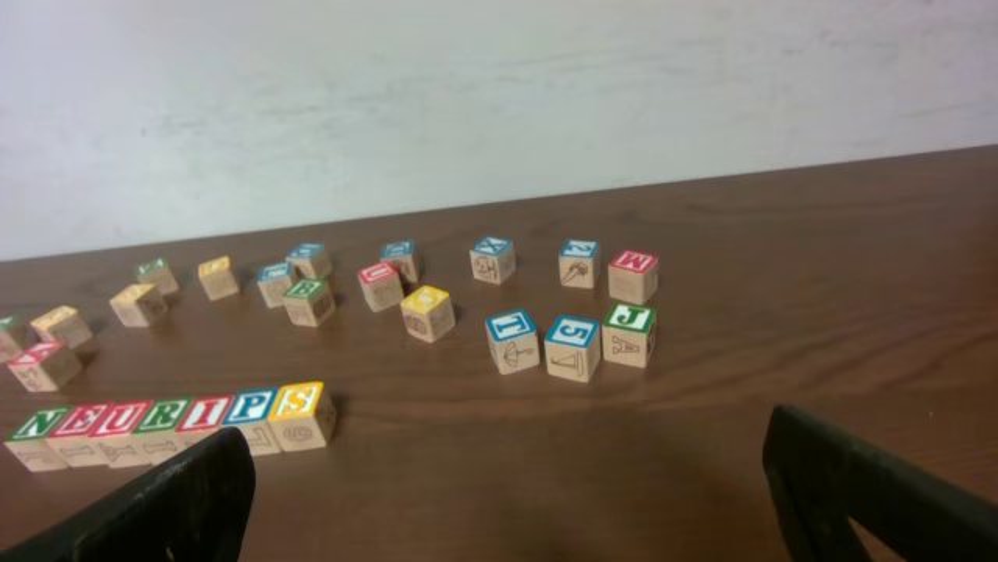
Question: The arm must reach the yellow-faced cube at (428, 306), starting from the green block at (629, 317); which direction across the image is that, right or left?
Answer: left

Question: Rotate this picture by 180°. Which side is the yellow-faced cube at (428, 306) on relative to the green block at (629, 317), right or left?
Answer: right

